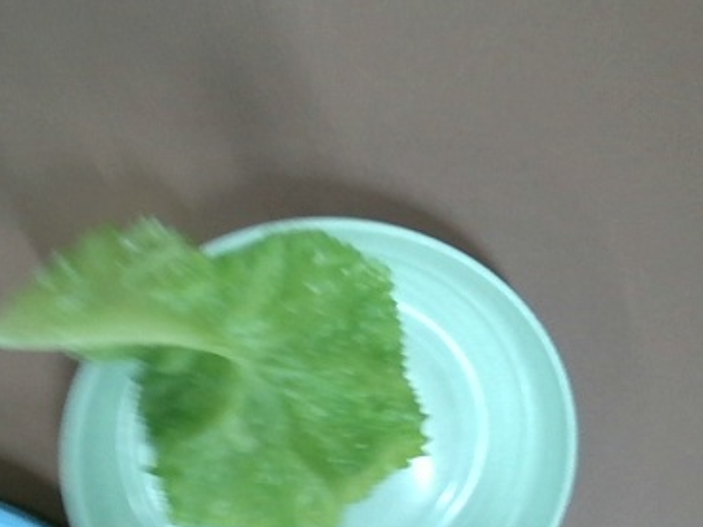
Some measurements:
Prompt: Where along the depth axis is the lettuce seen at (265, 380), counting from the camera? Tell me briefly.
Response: Around 0.275 m.

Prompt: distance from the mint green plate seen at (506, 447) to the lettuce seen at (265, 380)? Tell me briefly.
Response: About 0.106 m apart.

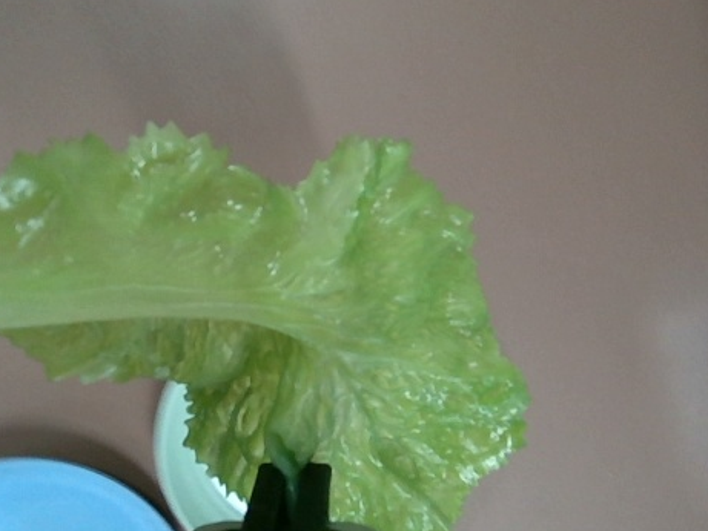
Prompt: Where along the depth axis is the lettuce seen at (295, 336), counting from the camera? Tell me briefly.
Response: Around 0.138 m.

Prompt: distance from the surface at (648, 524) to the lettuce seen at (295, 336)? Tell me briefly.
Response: About 0.422 m apart.

